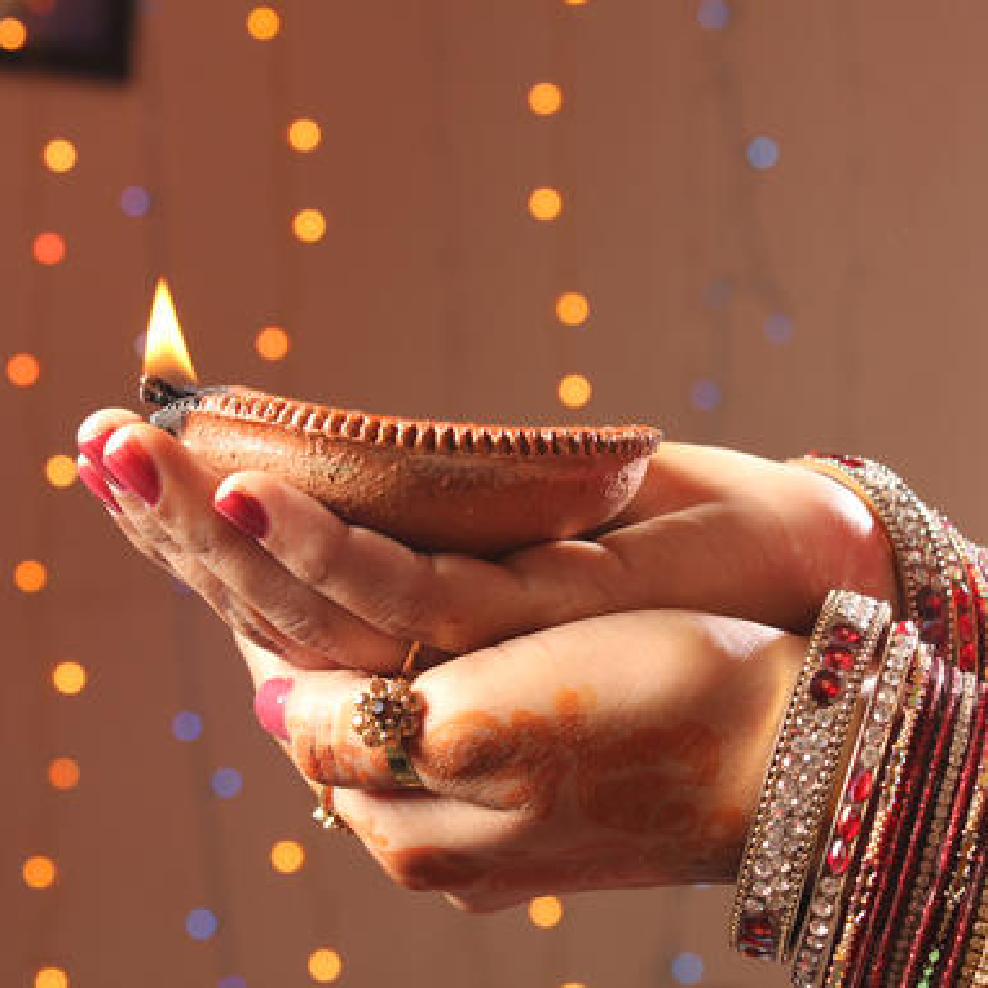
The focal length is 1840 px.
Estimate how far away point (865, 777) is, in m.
0.345
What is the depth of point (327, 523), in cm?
33.4
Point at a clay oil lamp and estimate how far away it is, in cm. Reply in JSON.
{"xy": [404, 459], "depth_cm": 33.0}
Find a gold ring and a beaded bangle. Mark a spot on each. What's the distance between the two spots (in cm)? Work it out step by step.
Gold ring: at (391, 725), depth ≈ 35.9 cm
Beaded bangle: at (803, 774), depth ≈ 34.6 cm
Difference across the image ≈ 7.9 cm
Depth difference = 35.9 − 34.6 = 1.3 cm
Distance = √(difference across the image² + depth difference²) = √(7.9² + 1.3²) = 8.0 cm
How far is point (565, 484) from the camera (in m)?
0.345
